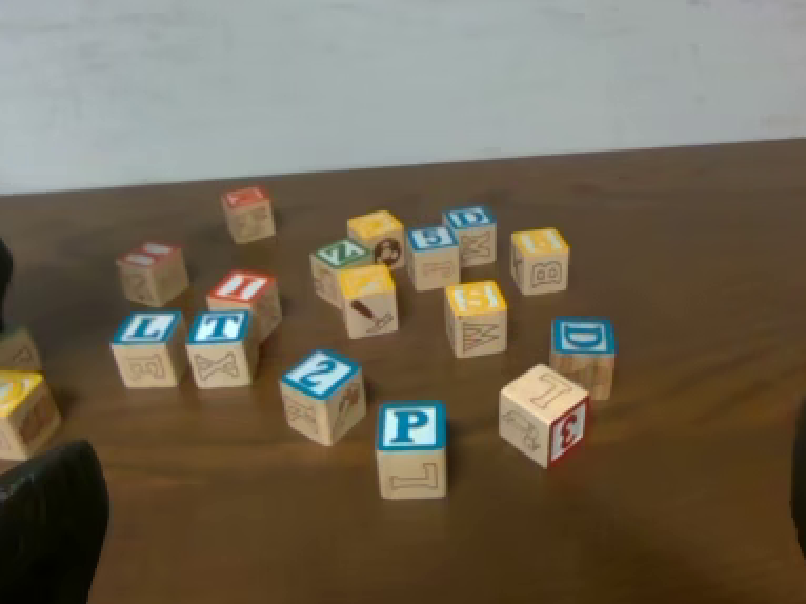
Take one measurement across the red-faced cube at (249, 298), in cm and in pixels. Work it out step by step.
Physical span ≈ 4.0 cm
Edges: (224, 280), (278, 320)
Apparent span = √((278 - 224)² + (320 - 280)²) = 67 px
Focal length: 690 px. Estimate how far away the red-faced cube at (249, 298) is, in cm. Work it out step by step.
Distance = focal length · physical span / apparent span = 690 · 4.0 / 67 = 41.2 cm
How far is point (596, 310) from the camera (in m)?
0.421
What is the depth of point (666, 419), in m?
0.340
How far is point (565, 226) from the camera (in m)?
0.516
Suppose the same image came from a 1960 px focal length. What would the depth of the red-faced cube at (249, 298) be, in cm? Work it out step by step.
Distance = focal length · physical span / apparent span = 1960 · 4.0 / 67 = 117.0 cm
